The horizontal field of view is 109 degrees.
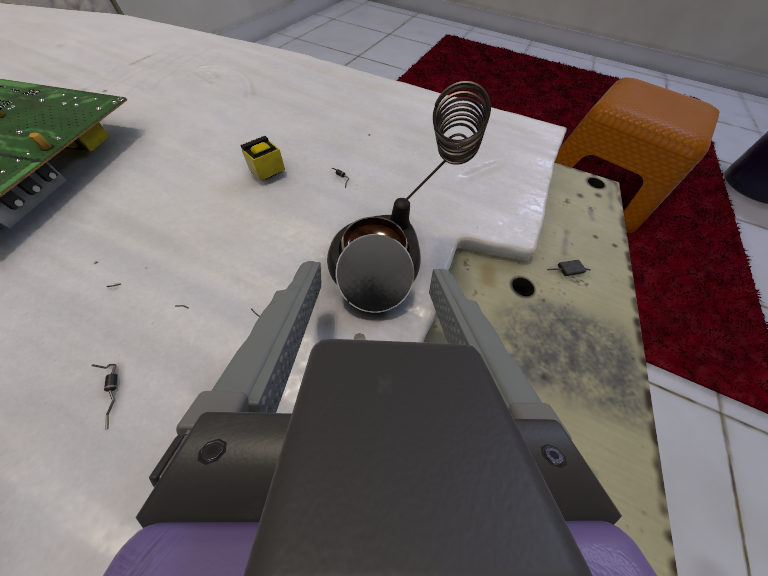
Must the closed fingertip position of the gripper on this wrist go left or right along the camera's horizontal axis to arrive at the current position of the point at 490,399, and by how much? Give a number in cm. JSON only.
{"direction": "right", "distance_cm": 2.0}

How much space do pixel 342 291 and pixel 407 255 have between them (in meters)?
0.050

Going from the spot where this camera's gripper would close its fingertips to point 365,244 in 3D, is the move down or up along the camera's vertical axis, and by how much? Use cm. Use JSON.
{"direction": "up", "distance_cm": 2.2}

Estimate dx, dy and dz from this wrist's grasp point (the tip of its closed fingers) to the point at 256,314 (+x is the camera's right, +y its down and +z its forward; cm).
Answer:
(-8.4, 2.5, 2.2)

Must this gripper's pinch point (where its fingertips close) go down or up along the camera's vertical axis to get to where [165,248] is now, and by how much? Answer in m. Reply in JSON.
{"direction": "up", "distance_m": 0.025}

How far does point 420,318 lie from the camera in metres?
0.198

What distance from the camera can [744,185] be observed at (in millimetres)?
1048

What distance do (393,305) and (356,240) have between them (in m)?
0.050

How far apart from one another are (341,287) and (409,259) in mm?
49

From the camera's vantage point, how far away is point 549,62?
5.239 feet

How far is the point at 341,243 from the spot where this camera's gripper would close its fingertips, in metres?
0.060

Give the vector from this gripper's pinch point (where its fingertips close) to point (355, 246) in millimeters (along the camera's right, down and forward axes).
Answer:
(-14, -21, 12)

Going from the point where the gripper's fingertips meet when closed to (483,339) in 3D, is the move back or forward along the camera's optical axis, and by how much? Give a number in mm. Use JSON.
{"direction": "back", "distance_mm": 63}

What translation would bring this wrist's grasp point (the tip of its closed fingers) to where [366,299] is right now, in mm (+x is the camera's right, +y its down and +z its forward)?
(-7, 14, 17)

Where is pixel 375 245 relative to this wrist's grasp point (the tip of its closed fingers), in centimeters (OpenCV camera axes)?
(-0.1, -2.2, 1.3)

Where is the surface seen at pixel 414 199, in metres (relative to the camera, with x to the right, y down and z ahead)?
(0.029, -0.084, 0.262)

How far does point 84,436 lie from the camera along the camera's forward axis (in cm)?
14.8

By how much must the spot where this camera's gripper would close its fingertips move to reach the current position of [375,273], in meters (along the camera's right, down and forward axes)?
(-0.001, -0.003, 0.015)

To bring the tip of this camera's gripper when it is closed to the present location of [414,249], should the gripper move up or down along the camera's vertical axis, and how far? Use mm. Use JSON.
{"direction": "up", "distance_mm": 23}

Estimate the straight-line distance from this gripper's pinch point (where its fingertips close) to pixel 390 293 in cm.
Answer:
2.2
